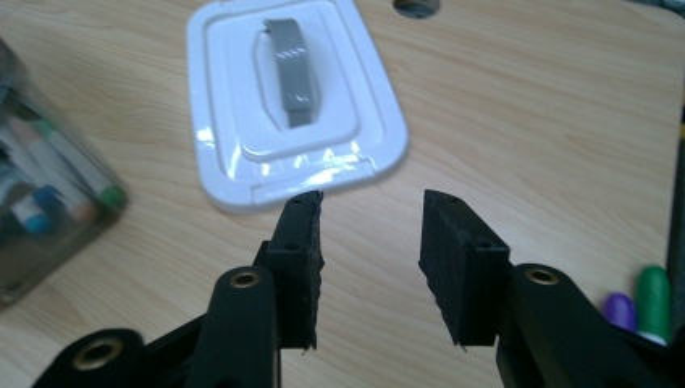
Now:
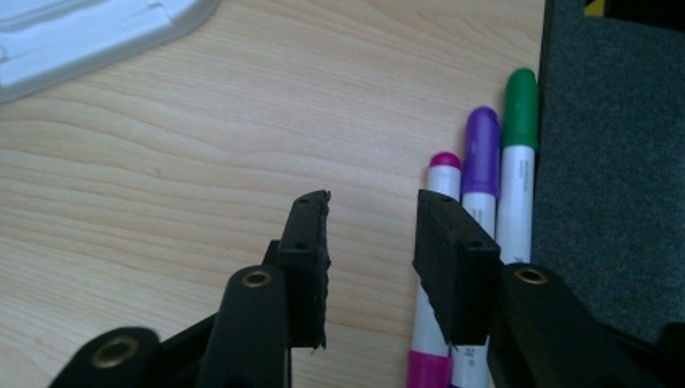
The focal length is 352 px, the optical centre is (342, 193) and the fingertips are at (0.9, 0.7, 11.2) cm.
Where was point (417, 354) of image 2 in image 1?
out of view
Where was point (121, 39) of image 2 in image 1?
[338, 182]
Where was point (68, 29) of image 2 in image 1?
[300, 167]
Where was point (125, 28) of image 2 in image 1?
[341, 173]
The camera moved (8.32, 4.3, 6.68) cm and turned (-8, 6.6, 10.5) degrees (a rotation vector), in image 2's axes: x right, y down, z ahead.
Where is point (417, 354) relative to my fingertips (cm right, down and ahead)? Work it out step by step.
Same point in image 1: out of view, so can't triangulate
Depth ≈ 14.2 cm
Right of the camera = (x − centre x) × depth ÷ focal length = (417 − 342) × 14.2 ÷ 352 = 3.0 cm
Down from the camera = (y − centre y) × depth ÷ focal length = (354 − 193) × 14.2 ÷ 352 = 6.5 cm
From the fingertips = (right, down, depth) − fingertips = (3.0, 6.5, 14.2) − (0.9, 0.7, 11.2) = (2.1, 5.8, 3.0) cm
Between the fingers? no
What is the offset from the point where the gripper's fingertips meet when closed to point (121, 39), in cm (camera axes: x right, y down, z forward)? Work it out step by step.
Same point in image 1: (338, 182)
Lens distortion: small
Without the rotation = (338, 182) rotated by (8, -6.6, -10.5) degrees = (290, 137)
Parallax in x = 290 − 121 = 169 px
Pixels from centre = 290 − 342 = -52 px
Depth = (focal length × move right − pixels from centre × move ahead) ÷ parallax = (352 × 8.32 − (-52) × 6.68) ÷ 169 = (2928.64 − (-347.36)) ÷ 169 = 3276 ÷ 169 = 19.4 cm
Right of the camera ≈ -12.3 cm
Down from the camera ≈ -8.6 cm
From the fingertips = (right, down, depth) − fingertips = (-12.3, -8.6, 19.4) − (0.9, 0.7, 11.2) = (-13.2, -9.3, 8.2) cm
Between the fingers? no
